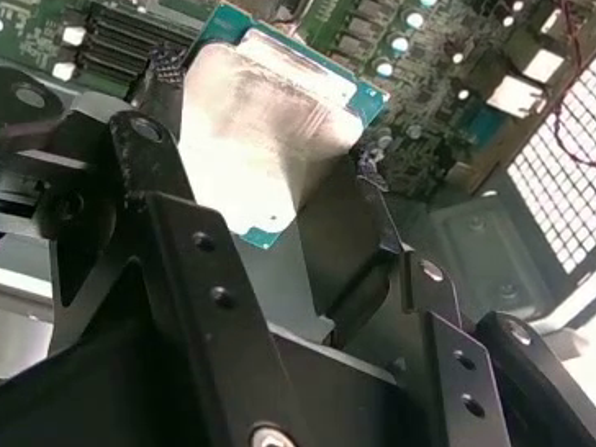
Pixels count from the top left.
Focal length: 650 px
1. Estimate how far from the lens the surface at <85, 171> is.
0.103 m
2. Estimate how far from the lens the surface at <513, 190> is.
0.333 m
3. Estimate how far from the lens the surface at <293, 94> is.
0.138 m
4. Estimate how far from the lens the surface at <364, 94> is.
0.147 m
